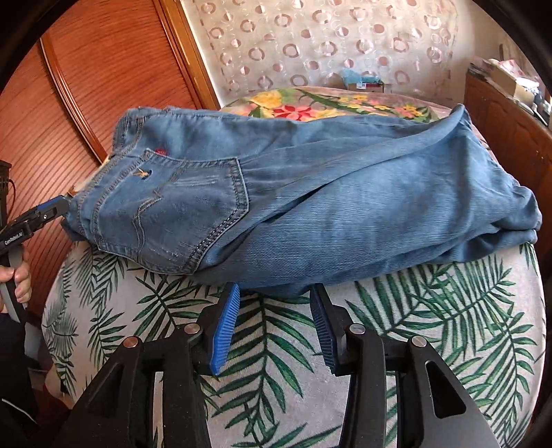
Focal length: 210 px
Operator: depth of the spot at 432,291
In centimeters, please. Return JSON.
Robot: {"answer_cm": 12}
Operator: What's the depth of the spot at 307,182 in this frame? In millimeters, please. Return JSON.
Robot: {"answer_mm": 126}
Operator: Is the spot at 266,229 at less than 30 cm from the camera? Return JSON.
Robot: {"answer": true}
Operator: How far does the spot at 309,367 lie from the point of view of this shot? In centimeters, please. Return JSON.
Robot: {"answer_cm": 11}
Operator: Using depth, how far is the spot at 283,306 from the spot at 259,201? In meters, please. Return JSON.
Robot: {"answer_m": 0.07}
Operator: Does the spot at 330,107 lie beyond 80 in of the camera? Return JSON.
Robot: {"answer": false}
